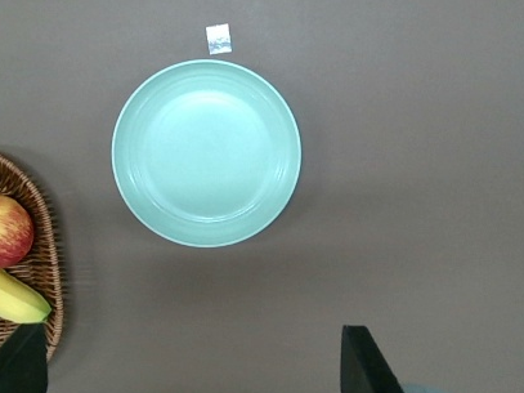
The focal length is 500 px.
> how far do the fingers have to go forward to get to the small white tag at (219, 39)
0.387 m forward.
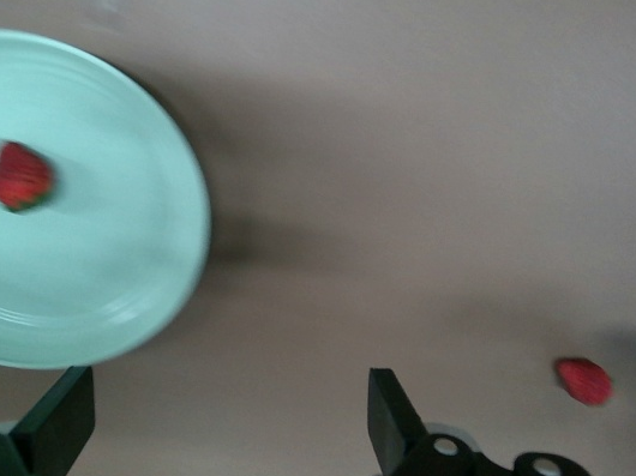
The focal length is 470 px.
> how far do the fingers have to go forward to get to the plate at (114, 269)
0.129 m forward.
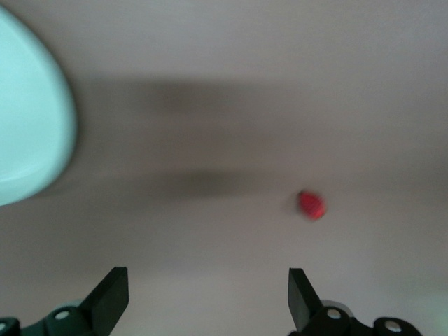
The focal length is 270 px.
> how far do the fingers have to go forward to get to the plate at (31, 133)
0.101 m forward.
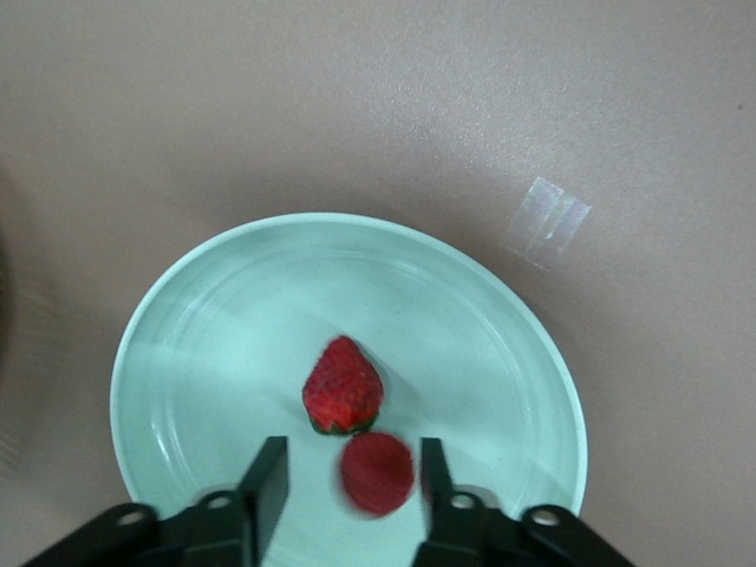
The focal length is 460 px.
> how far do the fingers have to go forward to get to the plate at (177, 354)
0.039 m forward.
